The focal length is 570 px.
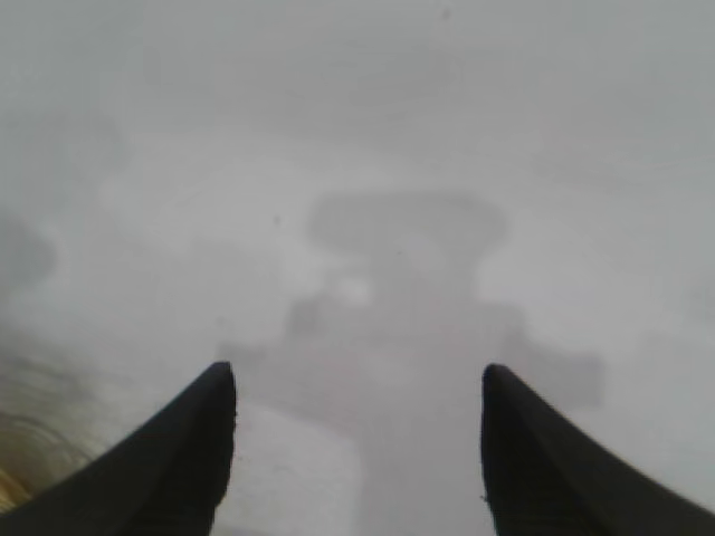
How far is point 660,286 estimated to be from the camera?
0.842 feet

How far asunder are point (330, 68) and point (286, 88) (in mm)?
23

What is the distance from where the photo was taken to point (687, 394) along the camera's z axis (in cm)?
25.2

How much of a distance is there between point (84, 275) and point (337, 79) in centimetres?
15.3

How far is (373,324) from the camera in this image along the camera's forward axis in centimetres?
26.4

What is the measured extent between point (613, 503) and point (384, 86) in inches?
9.07

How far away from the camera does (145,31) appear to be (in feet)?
0.93

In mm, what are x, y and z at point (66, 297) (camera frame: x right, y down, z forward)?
(-140, 20, 275)

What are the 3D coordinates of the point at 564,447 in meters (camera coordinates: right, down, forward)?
(0.031, 0.029, 0.088)

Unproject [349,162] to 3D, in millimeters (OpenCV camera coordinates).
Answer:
(-6, -45, 271)

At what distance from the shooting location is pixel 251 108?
0.28m

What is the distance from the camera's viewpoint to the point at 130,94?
281 millimetres

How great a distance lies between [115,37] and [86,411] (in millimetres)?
181

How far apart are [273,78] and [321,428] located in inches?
6.56

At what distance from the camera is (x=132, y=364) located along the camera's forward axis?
27.0 centimetres

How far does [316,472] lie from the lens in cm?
26.0

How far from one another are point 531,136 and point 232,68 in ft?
0.48

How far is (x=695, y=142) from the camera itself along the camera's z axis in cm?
26.1
